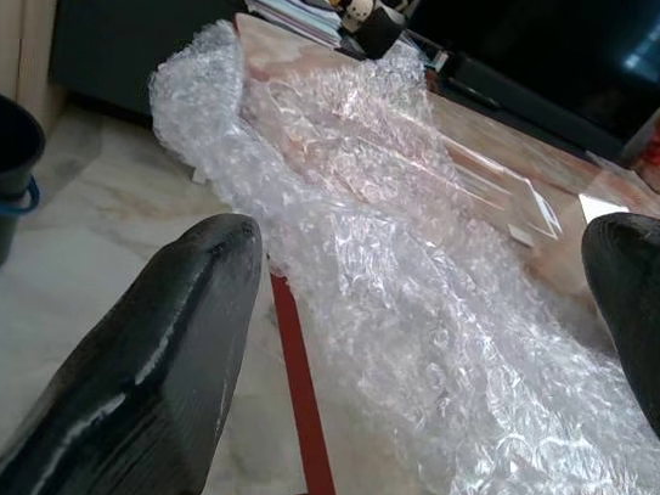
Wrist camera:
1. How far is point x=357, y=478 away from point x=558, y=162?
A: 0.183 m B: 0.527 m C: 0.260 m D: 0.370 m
B
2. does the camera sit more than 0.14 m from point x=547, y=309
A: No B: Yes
B
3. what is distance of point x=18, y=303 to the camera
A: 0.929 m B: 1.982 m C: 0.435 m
A
